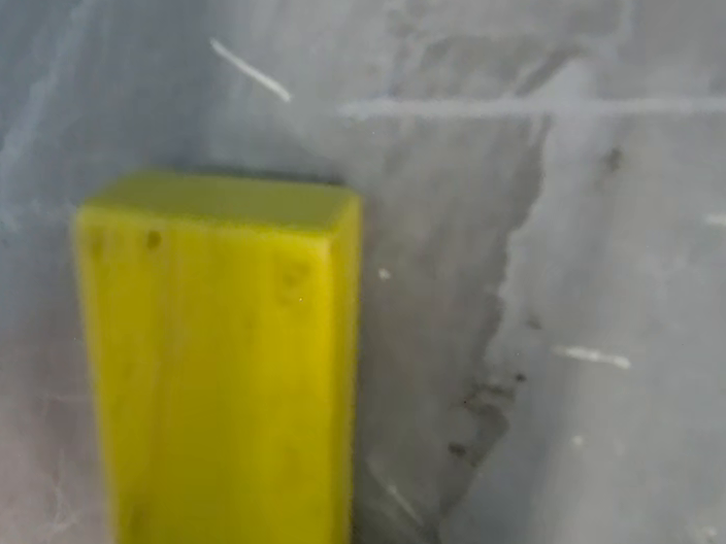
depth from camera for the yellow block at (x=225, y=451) Approx. 3.1 inches
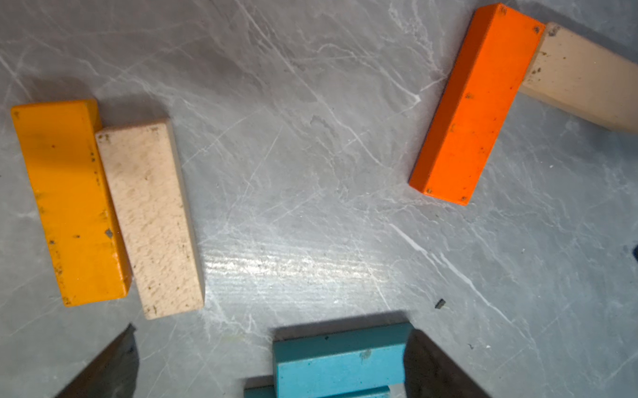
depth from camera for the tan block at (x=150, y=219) Approx. 5.3 inches
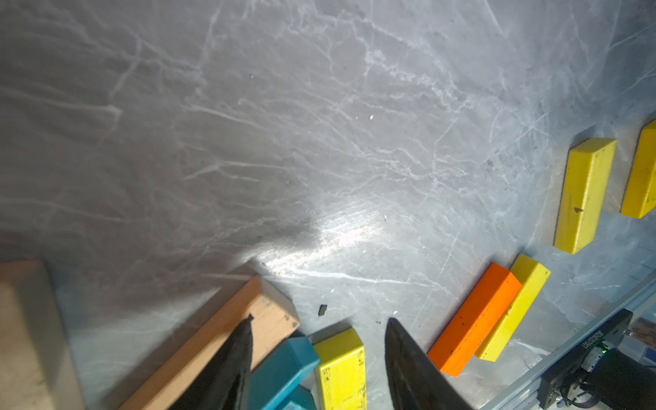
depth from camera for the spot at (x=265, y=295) Approx. 4.0 inches
